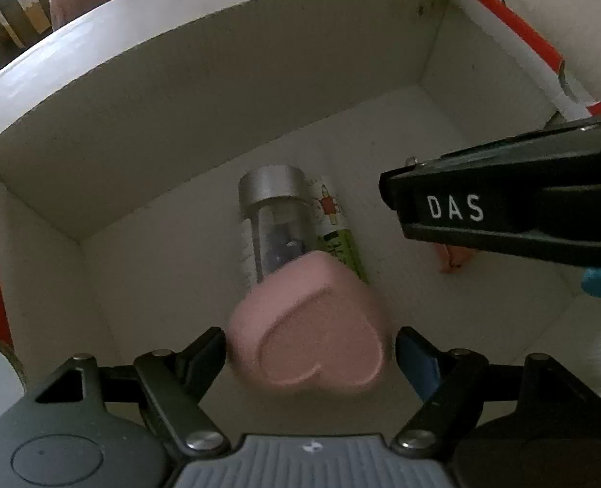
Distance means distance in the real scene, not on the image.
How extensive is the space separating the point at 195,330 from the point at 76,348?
0.222 ft

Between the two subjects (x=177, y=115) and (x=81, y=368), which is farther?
(x=177, y=115)

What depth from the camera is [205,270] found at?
199mm

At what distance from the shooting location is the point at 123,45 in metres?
0.273

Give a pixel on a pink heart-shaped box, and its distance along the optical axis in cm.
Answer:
(310, 325), 12.6 cm

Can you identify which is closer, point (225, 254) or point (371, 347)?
point (371, 347)

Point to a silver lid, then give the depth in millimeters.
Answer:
[273, 185], 181 millimeters

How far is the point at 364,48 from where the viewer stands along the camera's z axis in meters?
0.188

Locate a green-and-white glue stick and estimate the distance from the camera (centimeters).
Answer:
(334, 235), 18.7 centimeters

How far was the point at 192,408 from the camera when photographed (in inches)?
2.78

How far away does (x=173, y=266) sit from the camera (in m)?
0.199

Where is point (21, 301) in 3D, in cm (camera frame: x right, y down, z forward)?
(-10.7, 2.2, 10.7)

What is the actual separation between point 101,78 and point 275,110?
0.342 feet

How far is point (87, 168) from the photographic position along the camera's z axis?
0.161 m

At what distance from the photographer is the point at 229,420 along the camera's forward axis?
17.2 cm

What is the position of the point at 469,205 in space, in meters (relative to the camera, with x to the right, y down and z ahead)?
(0.037, -0.009, 0.074)

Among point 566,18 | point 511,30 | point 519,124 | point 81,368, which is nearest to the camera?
point 81,368

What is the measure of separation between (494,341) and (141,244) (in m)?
0.217

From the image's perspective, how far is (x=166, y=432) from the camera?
0.063 metres

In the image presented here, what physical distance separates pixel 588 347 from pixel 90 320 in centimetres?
25.2

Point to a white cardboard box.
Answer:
(218, 84)
